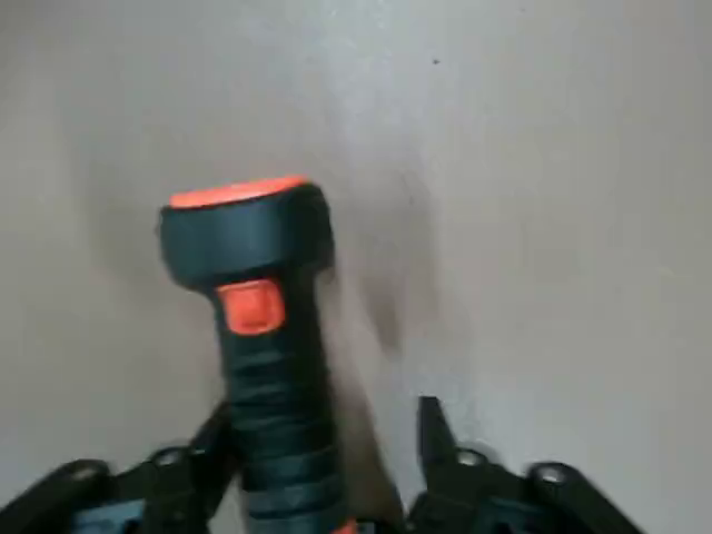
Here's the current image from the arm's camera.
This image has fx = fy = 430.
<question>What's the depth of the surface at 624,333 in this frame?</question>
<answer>Depth: 18.4 centimeters.</answer>
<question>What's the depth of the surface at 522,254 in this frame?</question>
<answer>Depth: 18.0 centimeters.</answer>
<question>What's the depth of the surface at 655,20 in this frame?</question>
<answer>Depth: 16.8 centimeters.</answer>
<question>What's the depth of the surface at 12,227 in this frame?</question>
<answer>Depth: 18.2 centimeters.</answer>
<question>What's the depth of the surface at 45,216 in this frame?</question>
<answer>Depth: 18.1 centimeters.</answer>
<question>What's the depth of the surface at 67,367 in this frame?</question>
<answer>Depth: 19.0 centimeters.</answer>
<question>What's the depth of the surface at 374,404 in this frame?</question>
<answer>Maybe 19.0 centimeters.</answer>
